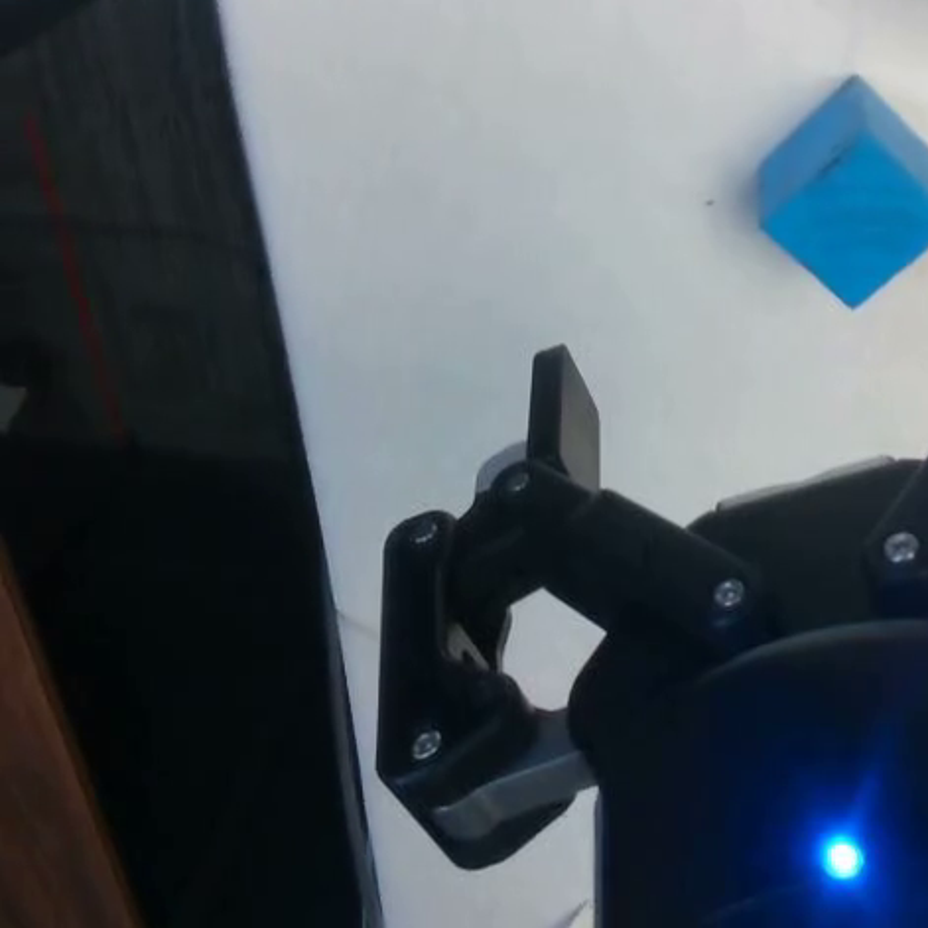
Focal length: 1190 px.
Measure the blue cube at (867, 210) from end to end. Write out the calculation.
Physical size: about 6.7 cm
Edges: (790, 133), (916, 259)
Size in the image = sqrt((916 - 790)^2 + (259 - 133)^2) = 178 px
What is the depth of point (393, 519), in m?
0.59
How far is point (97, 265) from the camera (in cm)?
148.2
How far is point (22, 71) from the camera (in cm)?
134.7
